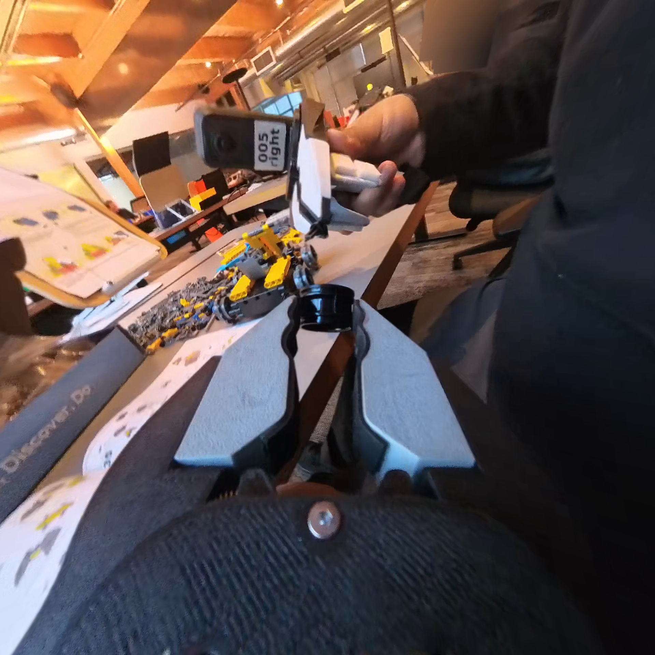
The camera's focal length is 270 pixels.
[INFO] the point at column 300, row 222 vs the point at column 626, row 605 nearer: point at column 626, row 605
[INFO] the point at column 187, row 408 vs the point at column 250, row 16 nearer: point at column 187, row 408
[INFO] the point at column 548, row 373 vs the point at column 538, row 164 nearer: point at column 548, row 373
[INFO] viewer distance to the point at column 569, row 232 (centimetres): 14.3
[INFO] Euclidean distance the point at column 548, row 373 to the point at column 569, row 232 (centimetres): 7.6
